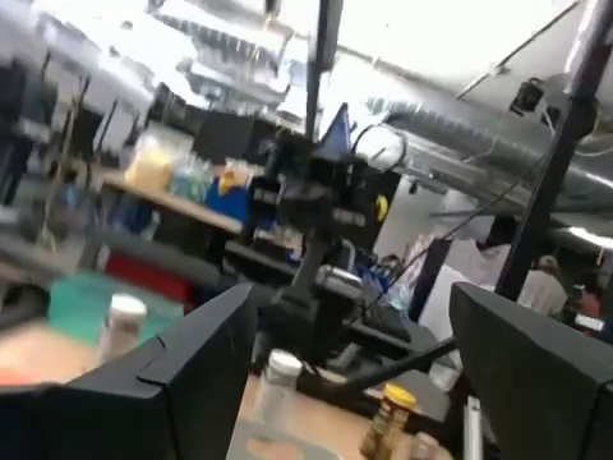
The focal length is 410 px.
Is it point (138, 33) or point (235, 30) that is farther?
point (138, 33)

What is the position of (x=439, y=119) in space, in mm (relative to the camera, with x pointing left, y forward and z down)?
(-1385, 4287, -1146)

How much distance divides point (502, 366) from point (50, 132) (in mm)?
4720

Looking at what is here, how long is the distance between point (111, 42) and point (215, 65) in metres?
1.210

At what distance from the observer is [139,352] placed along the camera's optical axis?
2.71 inches

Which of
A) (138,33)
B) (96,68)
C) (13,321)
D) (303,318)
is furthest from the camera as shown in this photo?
(138,33)

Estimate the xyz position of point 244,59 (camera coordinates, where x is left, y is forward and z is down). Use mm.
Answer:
(696, 4667, -1917)

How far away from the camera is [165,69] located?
4.841 metres

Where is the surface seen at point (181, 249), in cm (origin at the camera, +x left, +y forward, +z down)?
(78.8, 262.8, 12.5)

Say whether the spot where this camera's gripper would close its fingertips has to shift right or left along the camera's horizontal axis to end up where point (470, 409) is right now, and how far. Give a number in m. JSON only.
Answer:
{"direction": "right", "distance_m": 0.287}

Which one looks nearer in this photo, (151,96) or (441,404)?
(441,404)

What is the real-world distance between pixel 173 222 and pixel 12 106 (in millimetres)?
2465

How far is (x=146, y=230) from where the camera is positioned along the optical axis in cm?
264.3

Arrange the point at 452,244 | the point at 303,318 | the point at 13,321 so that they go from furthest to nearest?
1. the point at 452,244
2. the point at 303,318
3. the point at 13,321

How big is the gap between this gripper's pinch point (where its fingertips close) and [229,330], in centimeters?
3.6

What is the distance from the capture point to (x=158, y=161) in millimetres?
2335

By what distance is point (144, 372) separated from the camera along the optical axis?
0.203ft

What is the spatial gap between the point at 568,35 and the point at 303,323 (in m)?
3.322

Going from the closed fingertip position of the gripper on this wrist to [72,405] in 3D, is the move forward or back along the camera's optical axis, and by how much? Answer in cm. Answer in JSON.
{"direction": "back", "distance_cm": 6.9}

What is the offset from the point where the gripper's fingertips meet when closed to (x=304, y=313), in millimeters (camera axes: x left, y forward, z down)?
(14, 636, 130)

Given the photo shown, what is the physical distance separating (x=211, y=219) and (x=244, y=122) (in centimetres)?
91.3

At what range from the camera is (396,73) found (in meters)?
4.252

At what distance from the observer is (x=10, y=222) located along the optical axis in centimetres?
390.1

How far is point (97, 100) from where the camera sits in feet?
13.985

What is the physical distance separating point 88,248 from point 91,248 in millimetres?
15

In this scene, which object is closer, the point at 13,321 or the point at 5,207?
the point at 13,321

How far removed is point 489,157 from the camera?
4.446 meters
